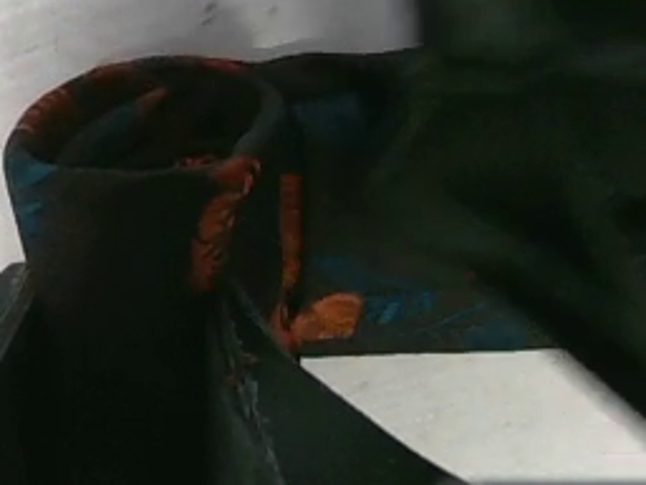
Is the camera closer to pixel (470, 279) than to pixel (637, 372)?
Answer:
no
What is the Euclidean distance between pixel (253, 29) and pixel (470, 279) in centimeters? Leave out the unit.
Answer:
6.2
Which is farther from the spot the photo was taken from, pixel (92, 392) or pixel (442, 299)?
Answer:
pixel (442, 299)
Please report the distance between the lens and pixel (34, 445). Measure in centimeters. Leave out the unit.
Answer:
12.4
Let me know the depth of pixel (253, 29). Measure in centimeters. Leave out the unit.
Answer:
19.0
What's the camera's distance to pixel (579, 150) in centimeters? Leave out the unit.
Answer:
9.9
